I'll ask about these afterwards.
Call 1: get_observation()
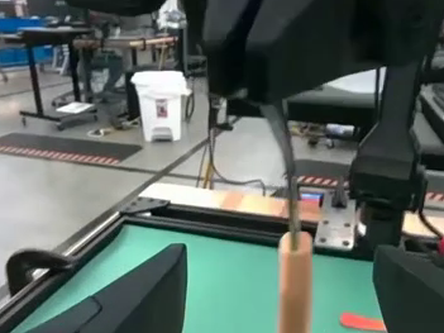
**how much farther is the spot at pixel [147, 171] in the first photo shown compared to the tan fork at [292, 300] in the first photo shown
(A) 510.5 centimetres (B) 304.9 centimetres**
(B) 304.9 centimetres

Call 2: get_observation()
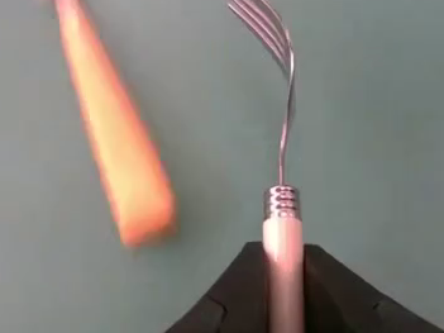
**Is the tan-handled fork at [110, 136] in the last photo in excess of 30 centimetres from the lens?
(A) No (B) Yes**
(A) No

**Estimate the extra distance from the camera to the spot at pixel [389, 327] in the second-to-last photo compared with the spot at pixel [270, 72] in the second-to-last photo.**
2.7 centimetres

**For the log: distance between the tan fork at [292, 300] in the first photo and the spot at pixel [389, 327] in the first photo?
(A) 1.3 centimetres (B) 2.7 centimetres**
(B) 2.7 centimetres

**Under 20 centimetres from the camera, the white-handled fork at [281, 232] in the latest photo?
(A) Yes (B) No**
(A) Yes

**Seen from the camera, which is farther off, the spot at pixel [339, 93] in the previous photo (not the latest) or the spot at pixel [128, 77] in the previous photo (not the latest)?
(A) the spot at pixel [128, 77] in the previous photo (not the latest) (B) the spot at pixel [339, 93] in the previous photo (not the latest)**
(A) the spot at pixel [128, 77] in the previous photo (not the latest)

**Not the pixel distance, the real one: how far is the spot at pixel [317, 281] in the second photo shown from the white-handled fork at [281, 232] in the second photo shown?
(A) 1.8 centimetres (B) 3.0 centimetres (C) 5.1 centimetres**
(A) 1.8 centimetres

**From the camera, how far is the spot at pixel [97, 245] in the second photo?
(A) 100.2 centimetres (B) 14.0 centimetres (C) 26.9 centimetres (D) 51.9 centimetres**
(B) 14.0 centimetres

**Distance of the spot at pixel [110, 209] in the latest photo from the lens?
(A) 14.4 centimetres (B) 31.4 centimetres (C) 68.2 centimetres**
(A) 14.4 centimetres

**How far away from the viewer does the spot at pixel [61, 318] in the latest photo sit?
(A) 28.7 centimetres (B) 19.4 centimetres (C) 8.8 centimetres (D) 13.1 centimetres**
(D) 13.1 centimetres

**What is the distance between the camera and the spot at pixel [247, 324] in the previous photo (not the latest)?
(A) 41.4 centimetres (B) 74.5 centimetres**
(A) 41.4 centimetres

